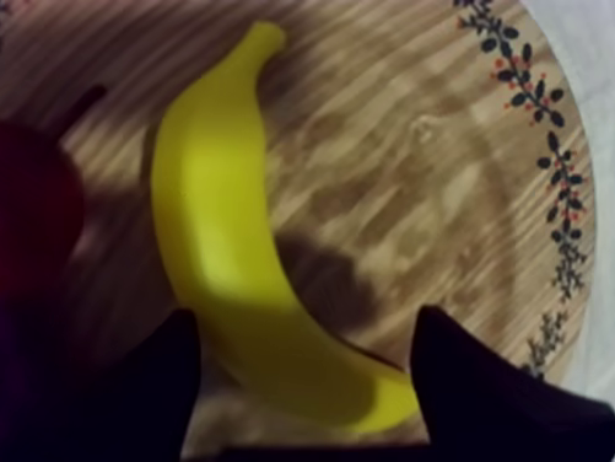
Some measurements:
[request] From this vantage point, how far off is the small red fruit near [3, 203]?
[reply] 10.7 cm.
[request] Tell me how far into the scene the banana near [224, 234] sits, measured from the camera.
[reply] Estimated at 13.5 cm.
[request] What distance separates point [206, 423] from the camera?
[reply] Point [206, 423] sits about 17.4 cm away.
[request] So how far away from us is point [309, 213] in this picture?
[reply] 16.9 cm or so.
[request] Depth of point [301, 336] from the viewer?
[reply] It's about 15.1 cm away.
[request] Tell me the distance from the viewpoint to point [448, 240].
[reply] Maybe 18.5 cm.
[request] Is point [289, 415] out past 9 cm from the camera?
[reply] Yes.
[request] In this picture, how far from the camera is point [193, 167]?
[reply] The camera is 13.0 cm from point [193, 167].
